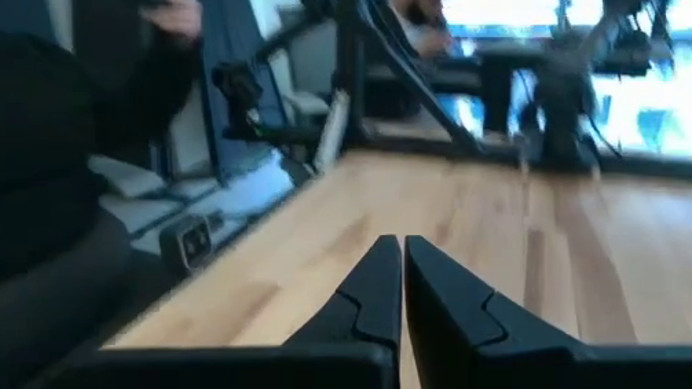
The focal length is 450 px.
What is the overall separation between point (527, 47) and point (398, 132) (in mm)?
449

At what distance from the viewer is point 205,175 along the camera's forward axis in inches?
124.12

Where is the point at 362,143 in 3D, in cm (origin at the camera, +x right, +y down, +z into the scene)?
(3.2, -9.5, 82.5)

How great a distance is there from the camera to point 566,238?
0.50 m

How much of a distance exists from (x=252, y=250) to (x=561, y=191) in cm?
43.4

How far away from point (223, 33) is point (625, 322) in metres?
2.67

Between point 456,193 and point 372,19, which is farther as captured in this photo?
point 372,19

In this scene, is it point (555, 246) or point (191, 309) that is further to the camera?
point (555, 246)

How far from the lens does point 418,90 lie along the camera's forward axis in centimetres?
75.6

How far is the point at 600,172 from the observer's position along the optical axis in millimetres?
683

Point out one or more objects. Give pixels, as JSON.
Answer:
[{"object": "person", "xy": [0, 202]}]

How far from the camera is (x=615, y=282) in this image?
1.388ft

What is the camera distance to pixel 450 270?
0.08m

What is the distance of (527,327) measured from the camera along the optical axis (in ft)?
0.20

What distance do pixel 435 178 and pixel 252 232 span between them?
30.0cm

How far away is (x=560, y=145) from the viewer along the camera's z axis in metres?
0.70

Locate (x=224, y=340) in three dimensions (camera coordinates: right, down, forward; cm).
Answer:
(-9.8, 11.8, 37.3)

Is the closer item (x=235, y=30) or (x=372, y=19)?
(x=372, y=19)
